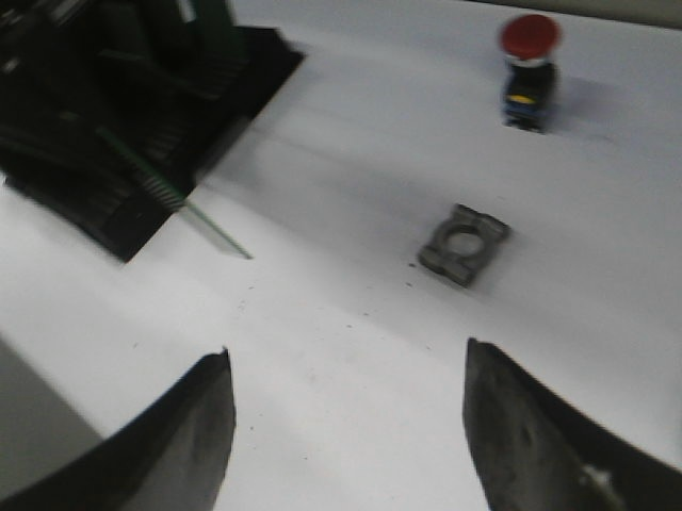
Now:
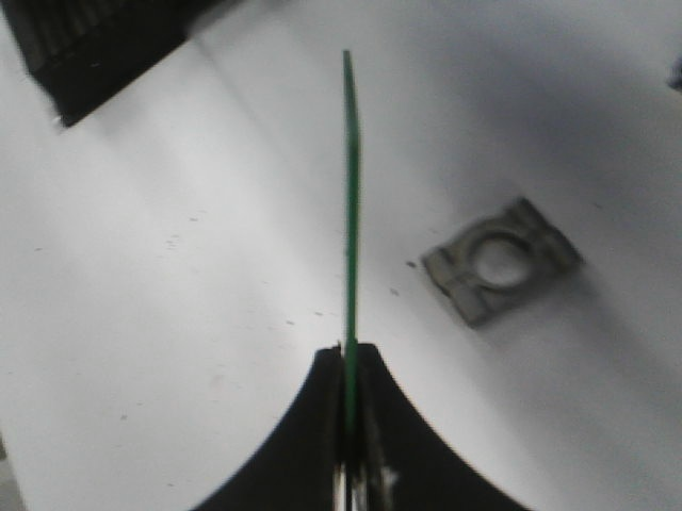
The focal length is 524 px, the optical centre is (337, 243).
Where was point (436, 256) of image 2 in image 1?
[425, 250]
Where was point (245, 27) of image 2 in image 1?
[240, 164]
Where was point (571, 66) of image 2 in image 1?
[458, 132]
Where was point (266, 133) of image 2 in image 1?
[282, 222]
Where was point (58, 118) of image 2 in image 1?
[115, 260]
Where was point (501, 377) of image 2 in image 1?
[493, 306]
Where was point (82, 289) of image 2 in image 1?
[182, 364]
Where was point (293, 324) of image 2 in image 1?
[350, 326]
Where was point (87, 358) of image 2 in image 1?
hidden
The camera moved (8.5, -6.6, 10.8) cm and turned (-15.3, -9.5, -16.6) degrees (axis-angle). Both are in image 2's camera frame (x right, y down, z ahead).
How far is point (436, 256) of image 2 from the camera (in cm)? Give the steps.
In image 1: (425, 250)
Lens distortion: small
Corrected for the turn = (425, 250) rotated by (15.3, 9.5, 16.6) degrees = (536, 146)
Parallax in y = 146 - 256 = -110 px
Pixels from centre = 146 - 243 = -97 px
Depth = (focal length * move down - pixels from centre * move ahead) / parallax = (524 * (-6.6) - (-97) * 10.8) / (-110) = (-3458.4 - (-1047.6)) / (-110) = -2410.8 / (-110) = 21.9 cm
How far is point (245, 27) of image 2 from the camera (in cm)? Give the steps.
In image 1: (240, 164)
Lens distortion: small
Corrected for the turn = (240, 164) rotated by (15.3, 9.5, 16.6) degrees = (372, 1)
Parallax in x = 372 - 245 = 127 px
Pixels from centre = 372 - 337 = 35 px
Depth = (focal length * move right - pixels from centre * move ahead) / parallax = (524 * 8.5 - 35 * 10.8) / 127 = (4454 - 378) / 127 = 4076 / 127 = 32.1 cm
